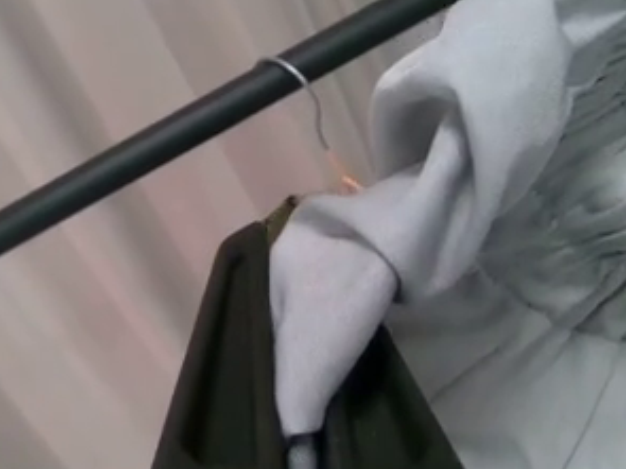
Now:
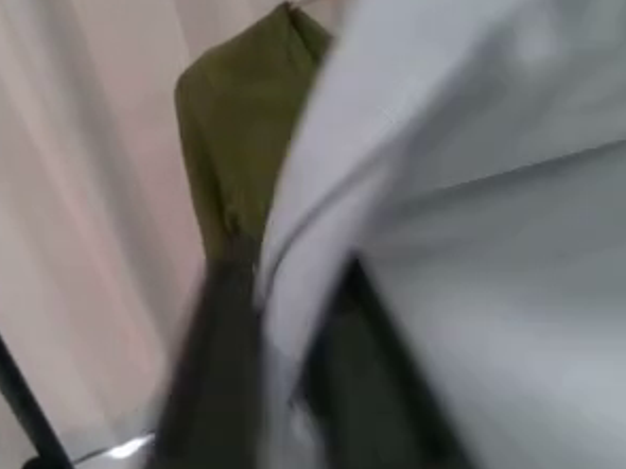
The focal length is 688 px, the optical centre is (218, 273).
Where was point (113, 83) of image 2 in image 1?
[185, 238]
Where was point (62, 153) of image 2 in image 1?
[147, 312]
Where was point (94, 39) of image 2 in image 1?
[159, 202]
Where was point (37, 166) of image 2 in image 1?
[125, 327]
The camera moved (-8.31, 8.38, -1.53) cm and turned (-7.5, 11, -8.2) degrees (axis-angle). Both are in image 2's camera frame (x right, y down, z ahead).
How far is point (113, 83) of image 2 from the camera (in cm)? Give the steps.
In image 1: (185, 238)
Lens distortion: small
Without the rotation = (185, 238) rotated by (7.5, -11, 8.2) degrees = (61, 130)
Shift in x = 61 - 113 = -52 px
Pixels from centre = 61 - 218 = -157 px
Depth = (focal length · move right - pixels from centre · move ahead) / shift = (688 · (-8.31) - (-157) · (-1.53)) / (-52) = (-5717.28 - 240.21) / (-52) = -5957.49 / (-52) = 114.6 cm
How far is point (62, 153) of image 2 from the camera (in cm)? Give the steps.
In image 1: (147, 312)
Lens distortion: small
Without the rotation = (147, 312) rotated by (7.5, -11, 8.2) degrees = (11, 201)
Shift in x = 11 - 62 = -51 px
Pixels from centre = 11 - 218 = -207 px
Depth = (focal length · move right - pixels from centre · move ahead) / shift = (688 · (-8.31) - (-207) · (-1.53)) / (-51) = (-5717.28 - 316.71) / (-51) = -6033.99 / (-51) = 118.3 cm
